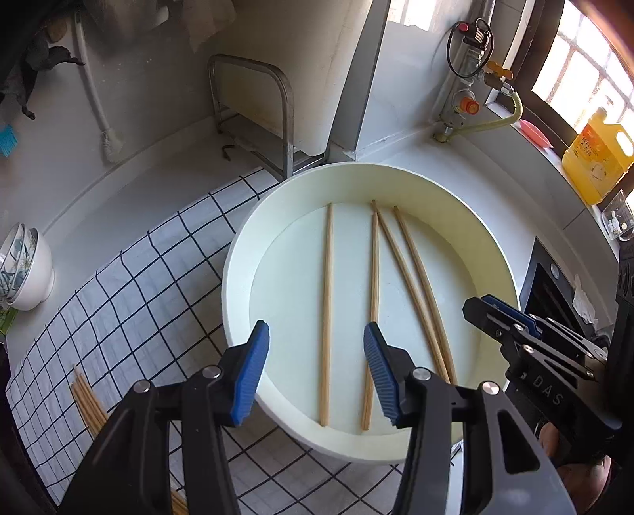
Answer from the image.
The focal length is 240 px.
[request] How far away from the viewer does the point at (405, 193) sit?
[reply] 0.278 m
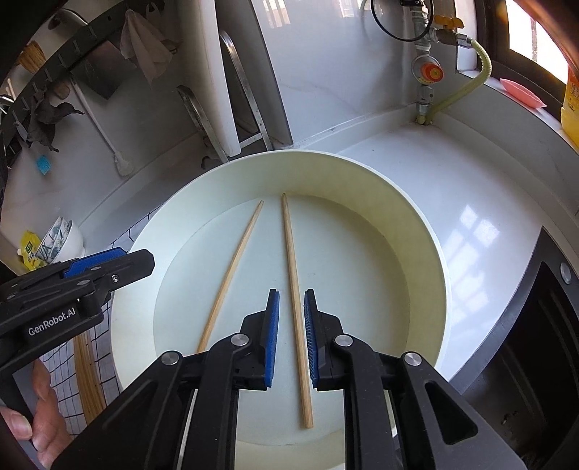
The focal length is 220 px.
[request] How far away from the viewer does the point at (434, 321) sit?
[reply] 0.118 m
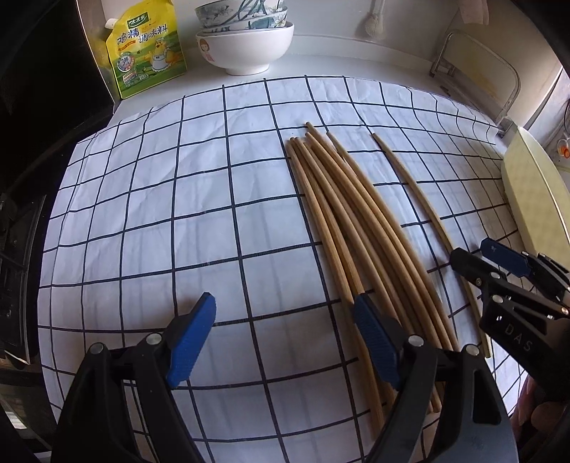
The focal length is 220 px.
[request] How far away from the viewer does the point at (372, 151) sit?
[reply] 0.181 m
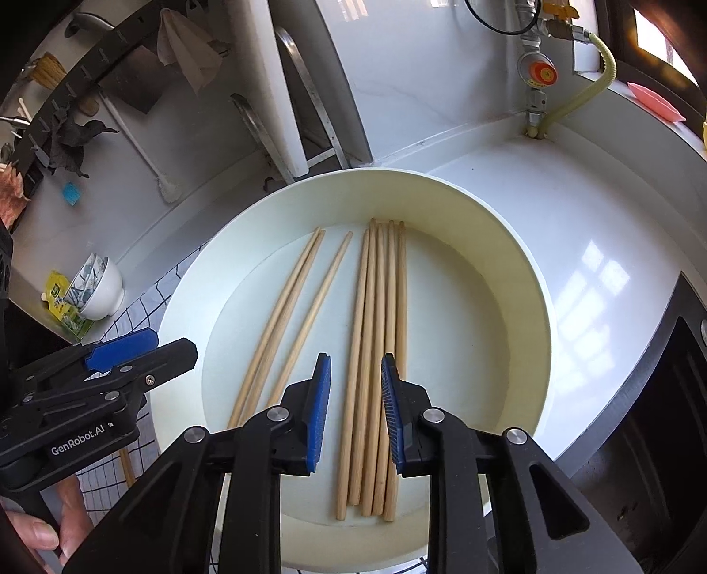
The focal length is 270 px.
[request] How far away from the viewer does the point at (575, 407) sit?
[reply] 0.146 m
